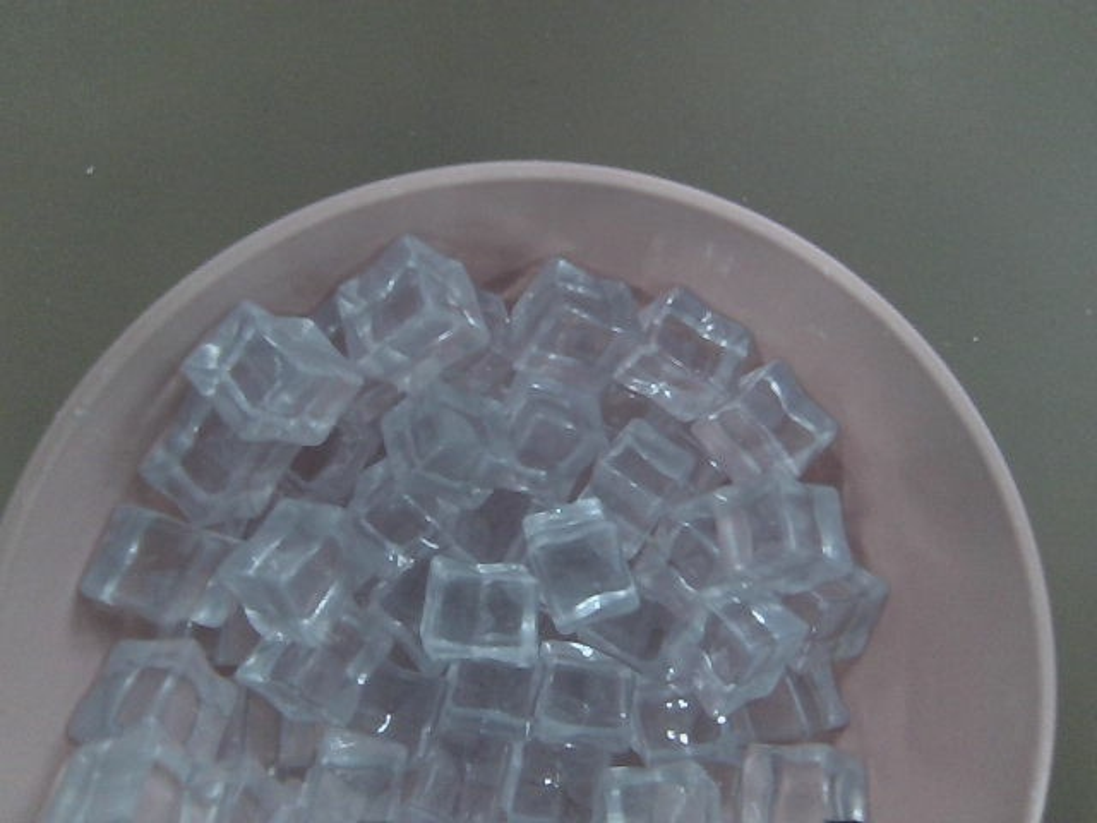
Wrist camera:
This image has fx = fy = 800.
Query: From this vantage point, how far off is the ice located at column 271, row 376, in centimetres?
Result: 16.5 cm.
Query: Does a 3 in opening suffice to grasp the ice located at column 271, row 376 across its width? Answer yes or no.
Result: Yes.
